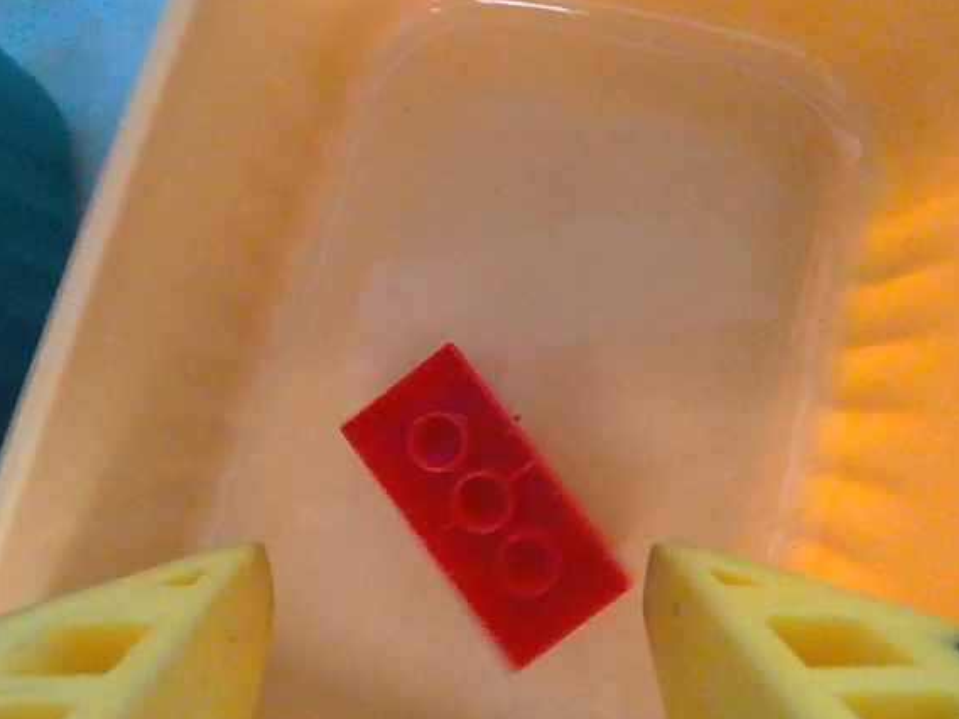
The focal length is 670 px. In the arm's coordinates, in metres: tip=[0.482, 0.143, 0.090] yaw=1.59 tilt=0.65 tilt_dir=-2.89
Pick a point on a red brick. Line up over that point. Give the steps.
Red brick: pixel (485, 502)
Going straight down, the gripper lands at: (497, 531)
Error right in the picture ~ -0.003 m
Error up in the picture ~ 0.006 m
Picture right, in the arm's axes = (cos(yaw), sin(yaw)) = (cos(1.59), sin(1.59)) = (-0.019, 1.000)
Picture up, in the arm's axes = (-sin(yaw), cos(yaw)) = (-1.000, -0.019)
Move = error right * picture right + error up * picture up = -0.003 * (-0.019, 1.000) + 0.006 * (-1.000, -0.019) = (-0.006, -0.003) m
Target = tip + move = (0.482, 0.143) + (-0.006, -0.003) = (0.476, 0.140) m
Length of the move = sqrt((-0.006)**2 + (-0.003)**2) = 0.007 m
Lined up already (within 0.02 m)? 0.007 < 0.02, so yes
